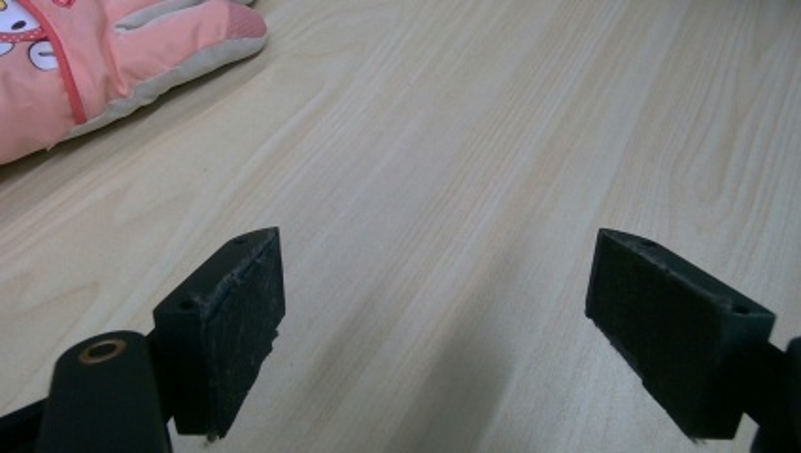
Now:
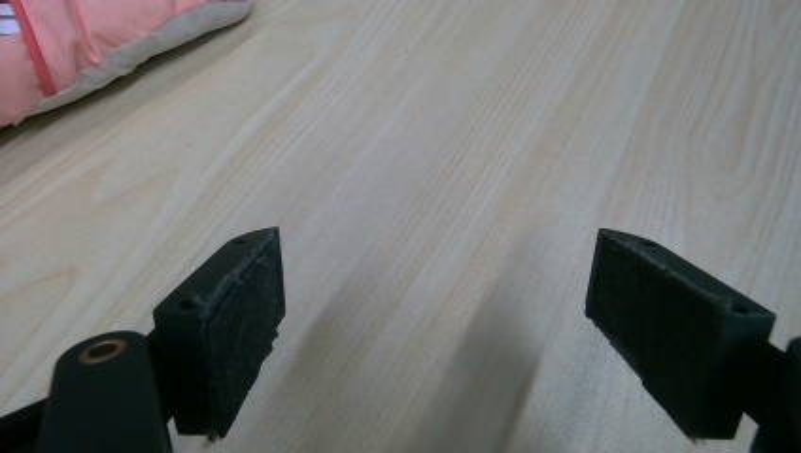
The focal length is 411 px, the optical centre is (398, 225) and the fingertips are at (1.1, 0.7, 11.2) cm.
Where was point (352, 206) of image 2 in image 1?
[354, 230]
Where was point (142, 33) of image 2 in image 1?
[166, 67]
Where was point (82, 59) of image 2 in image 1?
[111, 91]
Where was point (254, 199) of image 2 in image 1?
[263, 221]
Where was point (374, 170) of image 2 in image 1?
[376, 197]
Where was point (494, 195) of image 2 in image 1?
[487, 222]
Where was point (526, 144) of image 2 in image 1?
[518, 174]
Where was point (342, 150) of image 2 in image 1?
[347, 177]
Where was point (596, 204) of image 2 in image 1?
[582, 233]
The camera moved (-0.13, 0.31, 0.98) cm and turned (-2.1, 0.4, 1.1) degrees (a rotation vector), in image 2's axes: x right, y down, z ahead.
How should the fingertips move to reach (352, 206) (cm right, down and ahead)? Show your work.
Match in image 1: (354, 230)
Lens distortion: small
Corrected for the turn = (354, 230) rotated by (2.1, -0.4, -1.1) degrees = (351, 216)
Disparity in y = 216 - 206 = 10 px
Pixels from centre = 216 - 225 = -9 px
Depth = (focal length * move down - pixels from centre * move ahead) / disparity = (411 * 0.31 - (-9) * 0.98) / 10 = (127.41 - (-8.82)) / 10 = 136.23 / 10 = 13.6 cm
Right of the camera = (x - centre x) * depth / focal length = (352 - 398) * 13.6 / 411 = -1.5 cm
Down from the camera = (y - centre y) * depth / focal length = (206 - 225) * 13.6 / 411 = -0.6 cm
Offset = (right, down, depth) - fingertips = (-1.5, -0.6, 13.6) - (1.1, 0.7, 11.2) = (-2.6, -1.3, 2.4) cm
Would the fingertips close on that exact spot? no
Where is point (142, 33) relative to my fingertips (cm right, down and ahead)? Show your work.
Match in image 1: (166, 67)
Lens distortion: small
Corrected for the turn = (166, 67) rotated by (2.1, -0.4, -1.1) degrees = (156, 53)
Disparity in y = 53 - 33 = 20 px
Pixels from centre = 53 - 225 = -172 px
Depth = (focal length * move down - pixels from centre * move ahead) / disparity = (411 * 0.31 - (-172) * 0.98) / 20 = (127.41 - (-168.56)) / 20 = 295.97 / 20 = 14.8 cm
Right of the camera = (x - centre x) * depth / focal length = (142 - 398) * 14.8 / 411 = -9.2 cm
Down from the camera = (y - centre y) * depth / focal length = (33 - 225) * 14.8 / 411 = -6.9 cm
Offset = (right, down, depth) - fingertips = (-9.2, -6.9, 14.8) - (1.1, 0.7, 11.2) = (-10.3, -7.6, 3.6) cm
Would the fingertips close on that exact spot? no
